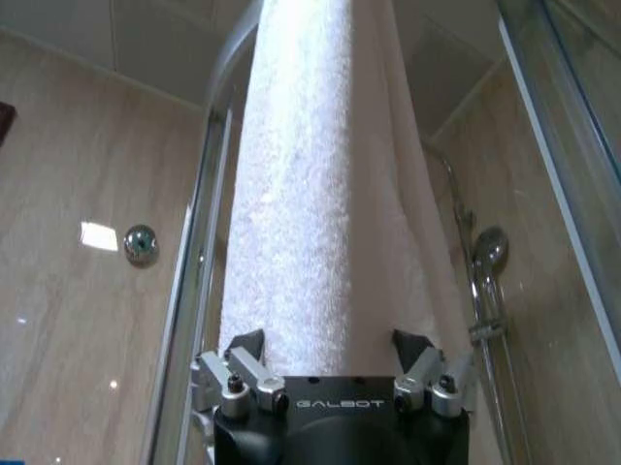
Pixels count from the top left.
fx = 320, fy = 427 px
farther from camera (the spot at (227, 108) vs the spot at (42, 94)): the spot at (42, 94)
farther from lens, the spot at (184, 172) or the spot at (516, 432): the spot at (184, 172)
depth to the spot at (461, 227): 1047 mm
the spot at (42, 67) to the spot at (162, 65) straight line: 368 mm
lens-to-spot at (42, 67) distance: 1027 mm
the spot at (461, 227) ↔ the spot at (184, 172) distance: 955 mm
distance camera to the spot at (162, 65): 1097 mm
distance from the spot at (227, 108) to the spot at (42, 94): 751 mm
